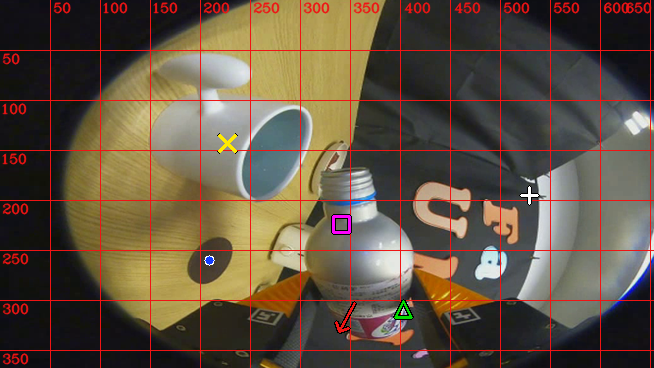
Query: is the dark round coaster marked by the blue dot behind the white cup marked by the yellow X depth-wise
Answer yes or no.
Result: yes
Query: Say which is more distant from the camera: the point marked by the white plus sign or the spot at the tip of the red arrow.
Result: the point marked by the white plus sign
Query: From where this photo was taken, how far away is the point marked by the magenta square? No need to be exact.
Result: 104 millimetres
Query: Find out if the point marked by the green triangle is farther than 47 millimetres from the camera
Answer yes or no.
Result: yes
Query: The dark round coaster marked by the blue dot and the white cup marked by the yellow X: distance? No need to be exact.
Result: 273 millimetres
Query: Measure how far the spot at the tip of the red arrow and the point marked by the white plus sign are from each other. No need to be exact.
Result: 1409 millimetres
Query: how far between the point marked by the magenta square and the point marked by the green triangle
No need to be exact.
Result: 84 millimetres
